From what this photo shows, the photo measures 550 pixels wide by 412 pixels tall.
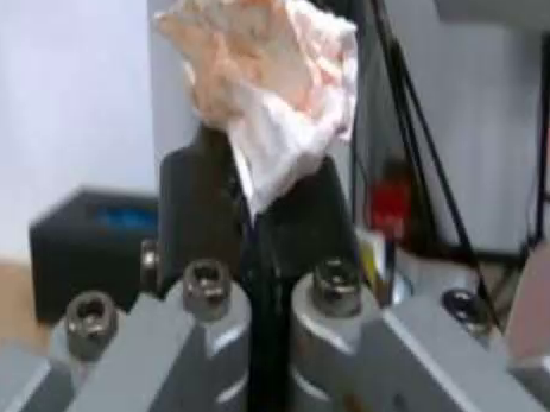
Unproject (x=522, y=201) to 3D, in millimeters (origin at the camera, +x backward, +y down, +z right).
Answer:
(-2766, -25, 1078)

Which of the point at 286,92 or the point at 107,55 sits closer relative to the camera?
the point at 286,92

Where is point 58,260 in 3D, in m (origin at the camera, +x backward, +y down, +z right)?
(-0.649, 0.048, -0.251)

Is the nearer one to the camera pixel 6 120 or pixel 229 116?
pixel 229 116

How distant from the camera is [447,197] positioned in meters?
2.541

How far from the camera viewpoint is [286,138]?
0.115 metres

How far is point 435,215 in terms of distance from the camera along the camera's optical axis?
8.853 ft

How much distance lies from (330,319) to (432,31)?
2729 mm

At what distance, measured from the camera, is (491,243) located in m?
2.844

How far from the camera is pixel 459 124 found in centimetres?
274.4

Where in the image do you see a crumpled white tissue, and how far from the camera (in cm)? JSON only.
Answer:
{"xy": [264, 73], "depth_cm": 12.1}

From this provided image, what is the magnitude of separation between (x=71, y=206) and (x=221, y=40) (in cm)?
64.2

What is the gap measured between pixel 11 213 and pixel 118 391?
32.44 inches

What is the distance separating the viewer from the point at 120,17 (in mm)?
707

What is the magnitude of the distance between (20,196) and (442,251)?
211.8 cm

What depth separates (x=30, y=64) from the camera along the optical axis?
0.747 m

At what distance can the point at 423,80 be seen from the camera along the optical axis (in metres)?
2.731
